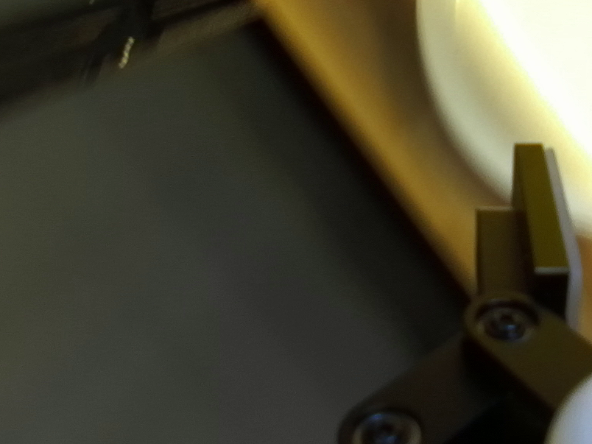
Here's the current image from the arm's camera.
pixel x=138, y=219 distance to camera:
515 millimetres
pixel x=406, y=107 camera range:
476 millimetres
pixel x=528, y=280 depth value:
107 millimetres
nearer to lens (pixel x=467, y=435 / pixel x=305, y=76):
pixel x=467, y=435
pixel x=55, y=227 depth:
485 millimetres
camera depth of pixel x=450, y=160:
478 millimetres
